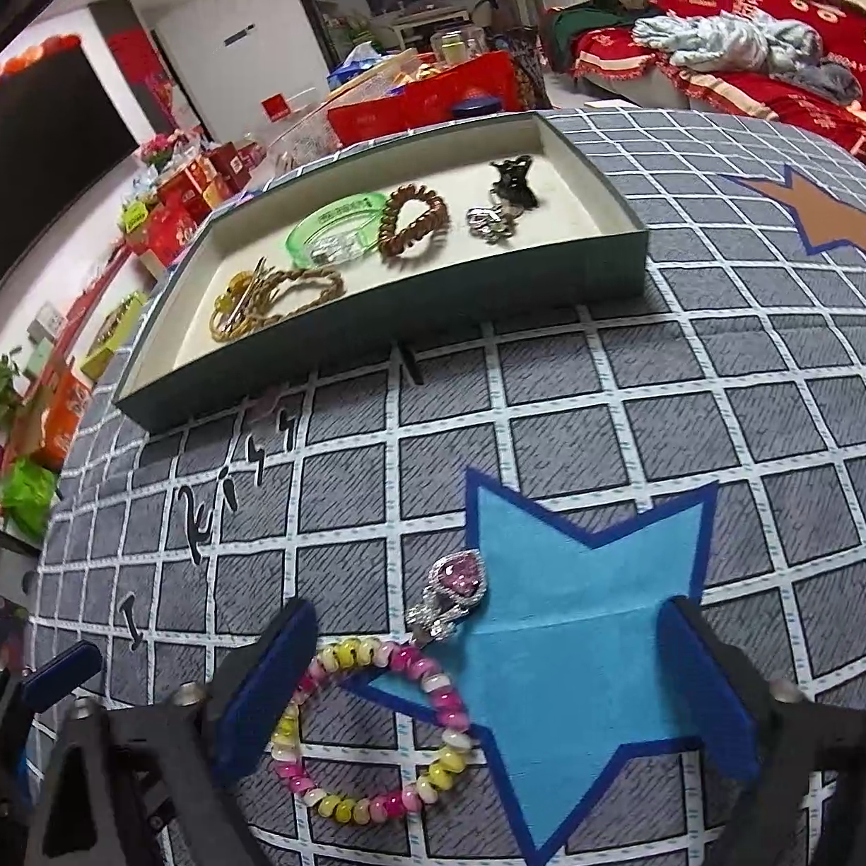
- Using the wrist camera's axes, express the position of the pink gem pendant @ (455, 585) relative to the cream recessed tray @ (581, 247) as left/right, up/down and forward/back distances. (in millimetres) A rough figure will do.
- 48mm left, 126mm down, 21mm back.
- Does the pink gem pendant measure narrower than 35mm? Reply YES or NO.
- YES.
